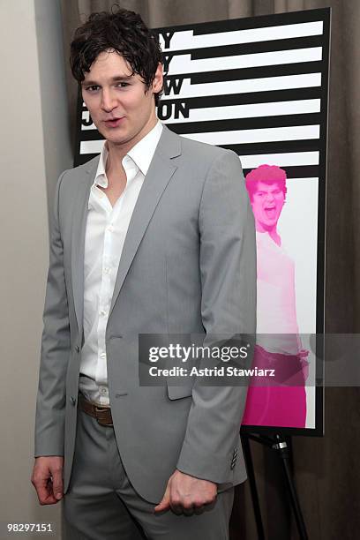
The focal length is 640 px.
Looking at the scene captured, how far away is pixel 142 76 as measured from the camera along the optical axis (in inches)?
54.7

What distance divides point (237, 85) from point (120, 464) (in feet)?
3.46

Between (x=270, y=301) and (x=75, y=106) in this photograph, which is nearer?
(x=270, y=301)

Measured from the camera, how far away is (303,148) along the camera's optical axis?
169cm

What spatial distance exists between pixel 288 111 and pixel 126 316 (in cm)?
76

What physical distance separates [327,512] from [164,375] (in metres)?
1.24

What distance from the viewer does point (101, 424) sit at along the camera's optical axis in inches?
54.9

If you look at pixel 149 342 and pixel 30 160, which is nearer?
pixel 149 342

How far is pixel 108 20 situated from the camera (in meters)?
1.40

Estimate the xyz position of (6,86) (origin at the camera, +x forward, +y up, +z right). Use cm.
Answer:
(215, 62, -58)

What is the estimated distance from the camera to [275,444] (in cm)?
171

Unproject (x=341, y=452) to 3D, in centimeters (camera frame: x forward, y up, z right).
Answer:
(222, -64, 56)

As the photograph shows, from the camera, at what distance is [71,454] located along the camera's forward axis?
4.76ft

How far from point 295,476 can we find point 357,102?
1282mm

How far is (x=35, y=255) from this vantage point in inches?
86.5

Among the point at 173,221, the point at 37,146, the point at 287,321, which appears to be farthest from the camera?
the point at 37,146

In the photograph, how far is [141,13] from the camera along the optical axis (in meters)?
2.26

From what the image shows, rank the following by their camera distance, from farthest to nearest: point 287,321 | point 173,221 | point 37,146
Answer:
point 37,146
point 287,321
point 173,221

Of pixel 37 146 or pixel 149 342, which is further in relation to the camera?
pixel 37 146

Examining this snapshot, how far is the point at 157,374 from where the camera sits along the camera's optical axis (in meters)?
1.35

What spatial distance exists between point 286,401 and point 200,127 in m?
0.79

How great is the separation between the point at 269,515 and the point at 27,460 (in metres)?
0.86

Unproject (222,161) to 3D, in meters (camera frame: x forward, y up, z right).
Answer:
(1.33, 0.23, 0.09)
